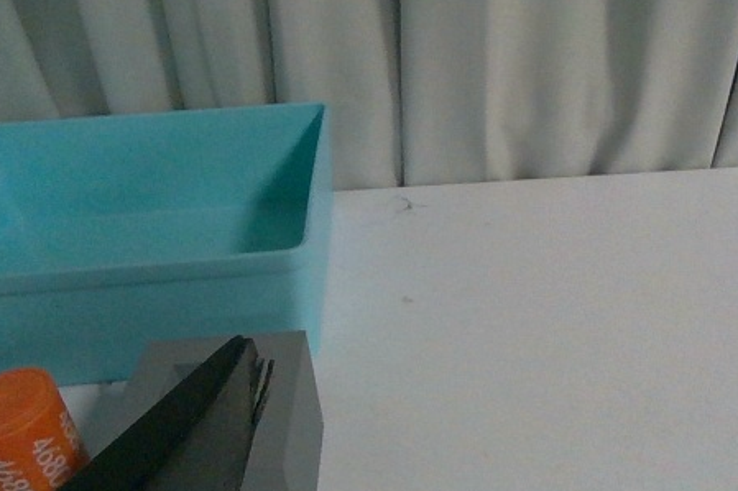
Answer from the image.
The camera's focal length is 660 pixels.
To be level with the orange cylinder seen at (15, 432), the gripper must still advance 13.5 cm.
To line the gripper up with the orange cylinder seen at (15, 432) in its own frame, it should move 21.3 cm to the left and 18.5 cm down.
